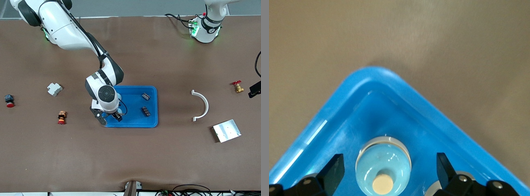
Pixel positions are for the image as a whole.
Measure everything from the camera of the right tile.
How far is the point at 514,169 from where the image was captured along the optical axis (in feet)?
0.691

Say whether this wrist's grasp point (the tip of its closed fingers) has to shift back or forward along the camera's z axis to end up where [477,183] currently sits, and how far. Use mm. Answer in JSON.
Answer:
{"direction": "back", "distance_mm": 58}

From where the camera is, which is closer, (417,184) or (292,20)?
(292,20)

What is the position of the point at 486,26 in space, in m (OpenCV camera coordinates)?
(0.103, -0.087, 0.187)

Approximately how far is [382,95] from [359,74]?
41 mm

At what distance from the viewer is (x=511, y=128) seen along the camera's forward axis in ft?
0.668

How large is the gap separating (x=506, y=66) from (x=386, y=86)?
153 millimetres

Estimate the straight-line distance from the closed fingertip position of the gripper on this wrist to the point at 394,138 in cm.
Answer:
2.7

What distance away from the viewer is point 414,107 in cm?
16.0

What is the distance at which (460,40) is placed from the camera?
18.6 cm

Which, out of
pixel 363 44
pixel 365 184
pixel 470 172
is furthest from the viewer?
pixel 470 172

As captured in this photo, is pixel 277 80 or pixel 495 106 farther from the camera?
pixel 495 106

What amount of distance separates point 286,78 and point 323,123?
0.076 metres

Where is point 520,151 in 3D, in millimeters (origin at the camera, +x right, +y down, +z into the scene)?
(160, 70, 208)

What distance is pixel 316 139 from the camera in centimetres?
15.4

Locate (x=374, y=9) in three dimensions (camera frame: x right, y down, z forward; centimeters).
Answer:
(-2.9, -10.0, 17.6)

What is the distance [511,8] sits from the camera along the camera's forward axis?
0.612 feet

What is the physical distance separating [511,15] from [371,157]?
22.9 cm

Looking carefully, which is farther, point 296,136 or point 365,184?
point 296,136

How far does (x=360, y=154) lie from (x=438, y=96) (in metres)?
0.111

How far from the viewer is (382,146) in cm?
16.4

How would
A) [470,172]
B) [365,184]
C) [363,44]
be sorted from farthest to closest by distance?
[470,172], [363,44], [365,184]

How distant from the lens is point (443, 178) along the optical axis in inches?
4.87

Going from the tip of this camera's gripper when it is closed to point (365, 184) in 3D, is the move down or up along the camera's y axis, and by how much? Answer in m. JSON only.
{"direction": "down", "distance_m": 0.027}

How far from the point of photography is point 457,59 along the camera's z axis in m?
0.189

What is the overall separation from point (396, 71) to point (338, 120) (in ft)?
0.276

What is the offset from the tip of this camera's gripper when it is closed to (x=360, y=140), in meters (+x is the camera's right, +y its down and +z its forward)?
(-0.036, -0.010, 0.023)
